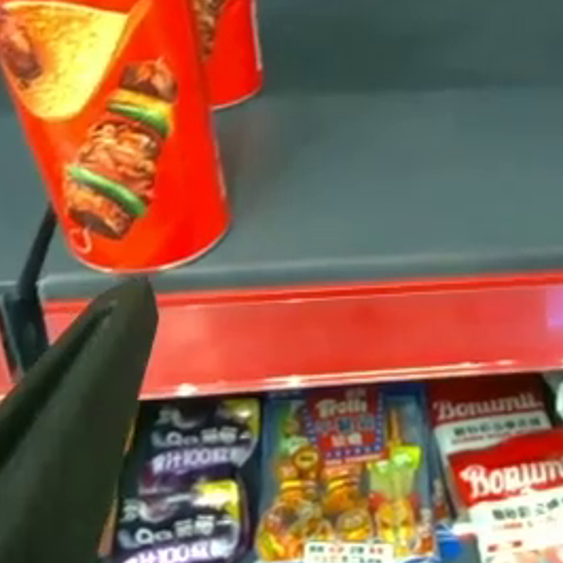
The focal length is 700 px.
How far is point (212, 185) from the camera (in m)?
0.259
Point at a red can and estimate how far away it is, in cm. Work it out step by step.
Position in the image: (113, 113)
Edge pixels: (19, 113), (204, 79)
Span in the image = √((204 - 19)² + (113 - 79)²) = 188 px
Physical span ≈ 6.0 cm
Depth = focal length · physical span / span in the image = 700 · 6.0 / 188 = 22.3 cm
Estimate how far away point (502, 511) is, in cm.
60.4
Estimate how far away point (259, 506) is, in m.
0.611
